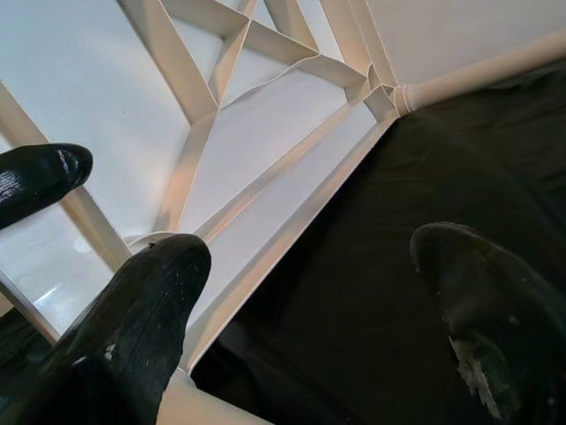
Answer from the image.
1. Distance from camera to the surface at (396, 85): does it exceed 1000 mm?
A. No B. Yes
A
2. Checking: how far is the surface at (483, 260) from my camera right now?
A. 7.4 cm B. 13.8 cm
A
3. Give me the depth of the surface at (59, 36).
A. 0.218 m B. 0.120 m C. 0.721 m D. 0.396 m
A
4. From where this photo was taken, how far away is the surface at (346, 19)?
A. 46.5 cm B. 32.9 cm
A
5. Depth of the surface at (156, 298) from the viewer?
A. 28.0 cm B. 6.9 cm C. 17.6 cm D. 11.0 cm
B
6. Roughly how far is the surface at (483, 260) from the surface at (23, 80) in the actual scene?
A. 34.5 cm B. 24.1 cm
B
